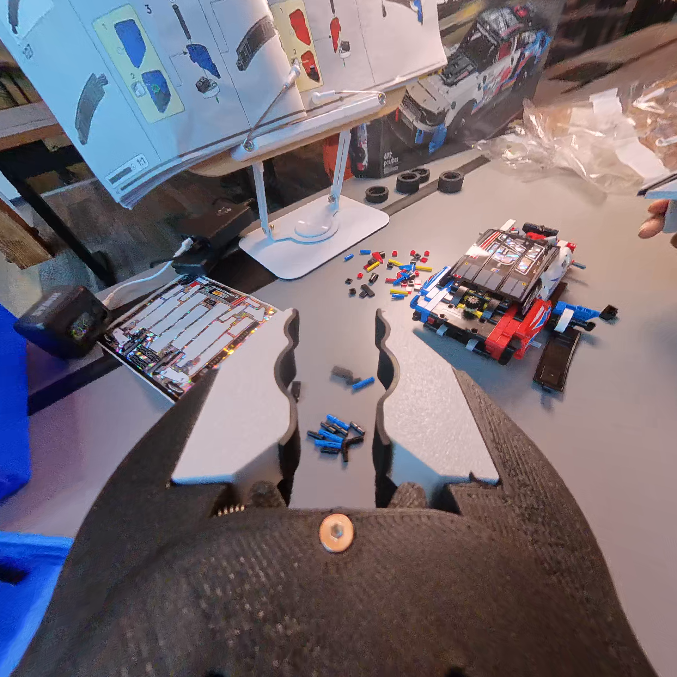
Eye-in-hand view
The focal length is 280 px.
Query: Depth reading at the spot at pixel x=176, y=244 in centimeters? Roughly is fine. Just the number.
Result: 183
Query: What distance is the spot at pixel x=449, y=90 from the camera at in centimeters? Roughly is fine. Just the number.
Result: 52
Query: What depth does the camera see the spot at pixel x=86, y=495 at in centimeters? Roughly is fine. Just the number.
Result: 25
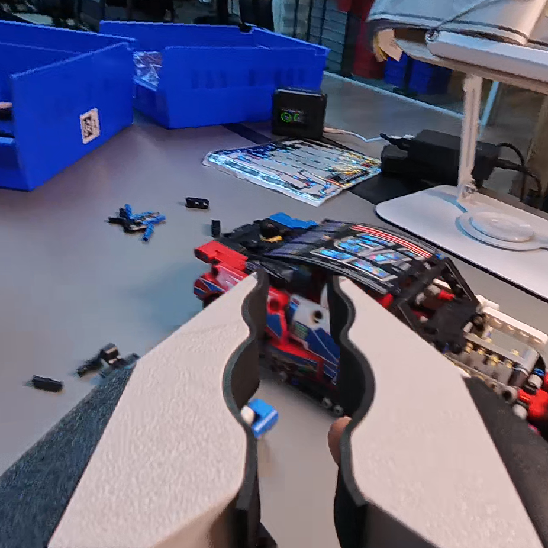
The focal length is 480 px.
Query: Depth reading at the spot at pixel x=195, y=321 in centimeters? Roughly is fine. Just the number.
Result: 11
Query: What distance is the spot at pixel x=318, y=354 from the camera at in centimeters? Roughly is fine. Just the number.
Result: 26
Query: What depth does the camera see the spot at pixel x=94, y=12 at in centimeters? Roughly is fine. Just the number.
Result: 342
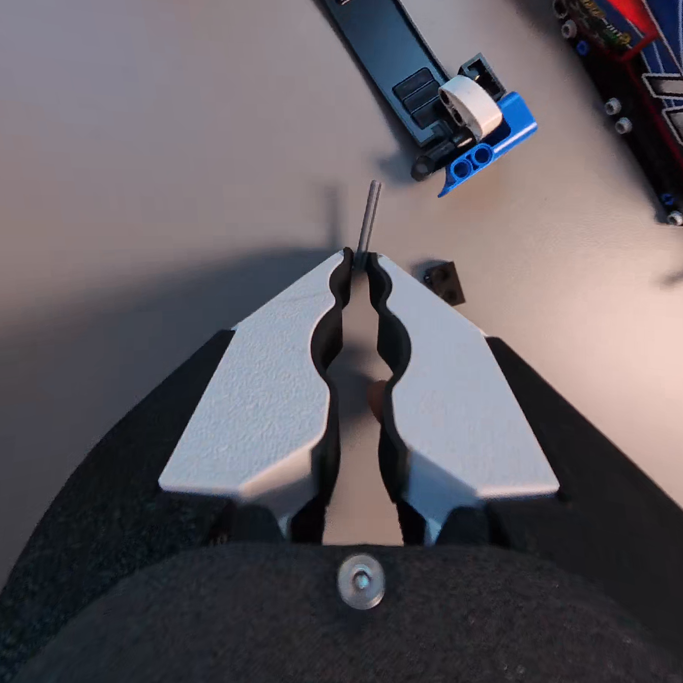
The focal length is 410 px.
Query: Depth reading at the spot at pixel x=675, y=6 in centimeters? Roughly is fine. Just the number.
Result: 10
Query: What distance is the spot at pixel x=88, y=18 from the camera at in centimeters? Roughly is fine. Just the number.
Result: 14
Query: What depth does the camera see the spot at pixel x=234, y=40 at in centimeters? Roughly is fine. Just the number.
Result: 14
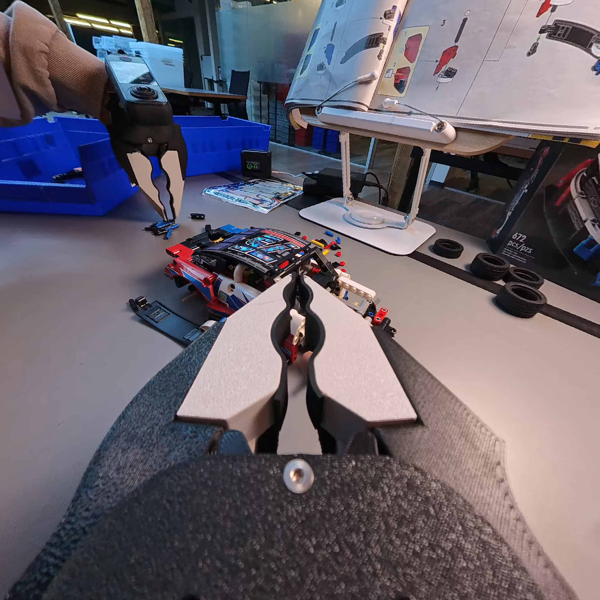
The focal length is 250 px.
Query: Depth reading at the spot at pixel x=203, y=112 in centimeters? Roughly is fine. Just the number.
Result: 366
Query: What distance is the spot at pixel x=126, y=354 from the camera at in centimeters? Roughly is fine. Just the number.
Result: 22
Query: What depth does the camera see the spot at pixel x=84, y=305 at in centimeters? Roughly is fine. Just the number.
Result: 26
